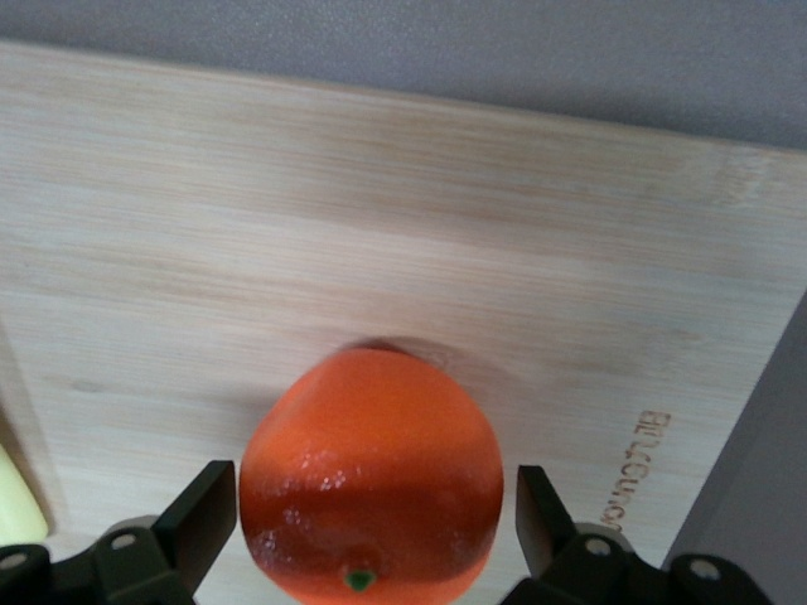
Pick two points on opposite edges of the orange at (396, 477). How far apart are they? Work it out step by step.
Real size ≈ 7.0 cm
Edge pixels: (240, 477), (502, 477)
Size in pixels = 502 - 240 = 262 px
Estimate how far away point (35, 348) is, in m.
0.166
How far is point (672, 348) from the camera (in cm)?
15.2
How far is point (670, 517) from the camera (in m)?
0.182
